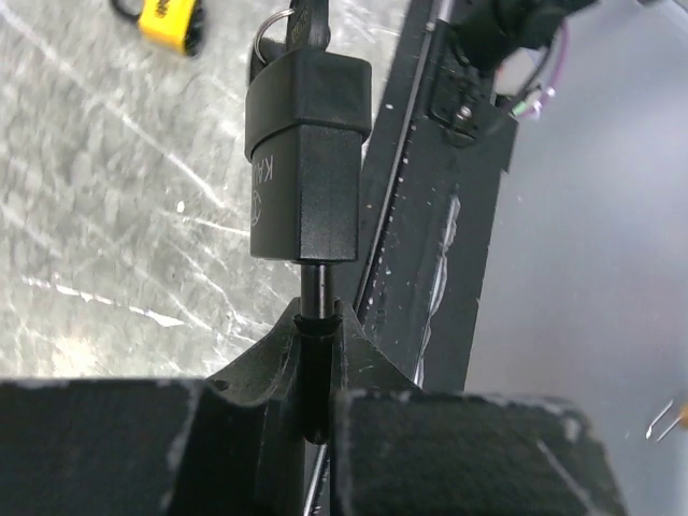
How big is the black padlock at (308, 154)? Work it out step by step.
Real span: about 4.8 cm
Edge pixels: (308, 48), (308, 262)
Span in the image = 262 - 48 = 214 px
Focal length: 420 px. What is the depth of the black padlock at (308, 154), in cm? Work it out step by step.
Distance = focal length * real span / span in the image = 420 * 4.8 / 214 = 9.4 cm
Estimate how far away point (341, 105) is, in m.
0.10
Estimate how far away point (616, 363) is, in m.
0.48
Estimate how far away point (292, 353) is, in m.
0.10
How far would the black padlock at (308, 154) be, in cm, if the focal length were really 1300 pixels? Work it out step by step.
Distance = focal length * real span / span in the image = 1300 * 4.8 / 214 = 29.2 cm
